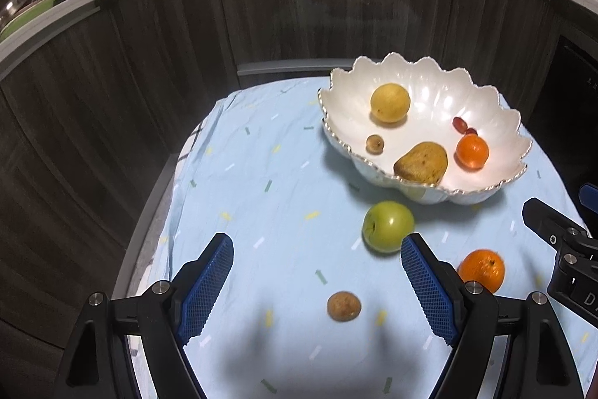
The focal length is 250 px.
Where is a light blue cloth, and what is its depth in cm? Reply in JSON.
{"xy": [254, 177], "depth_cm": 29.6}
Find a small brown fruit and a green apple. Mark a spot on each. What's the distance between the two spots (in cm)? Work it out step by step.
Small brown fruit: pixel (343, 306), depth ~ 17.8 cm
Green apple: pixel (388, 226), depth ~ 20.8 cm
Gap across the image ~ 7.1 cm
Depth gap = 20.8 - 17.8 = 3.0 cm
Straight-line distance = sqrt(gap across the image**2 + depth gap**2) = sqrt(7.1**2 + 3.0**2) = 7.7 cm
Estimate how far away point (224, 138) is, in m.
0.346
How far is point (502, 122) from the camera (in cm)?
29.1
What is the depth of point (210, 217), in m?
0.257
